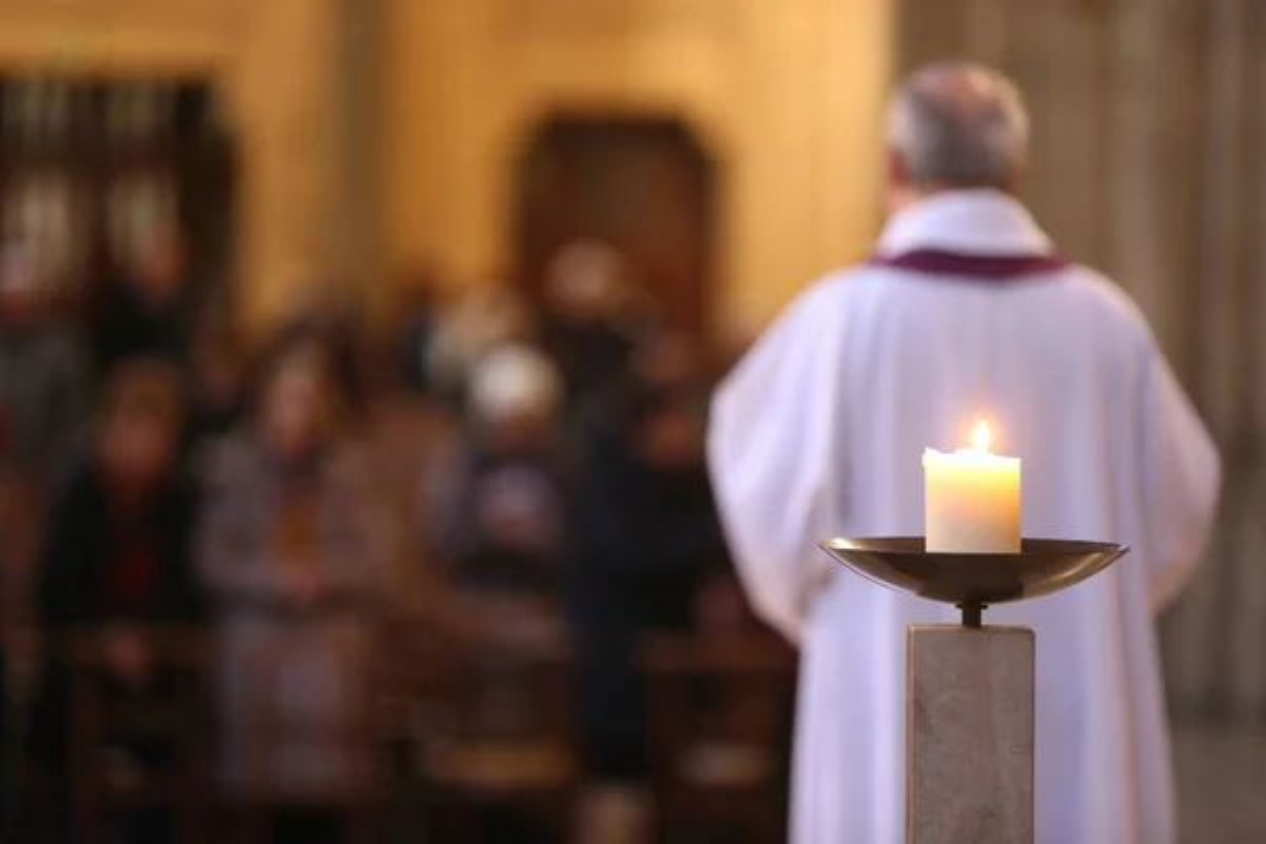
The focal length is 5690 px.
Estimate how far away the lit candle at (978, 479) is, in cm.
625.0
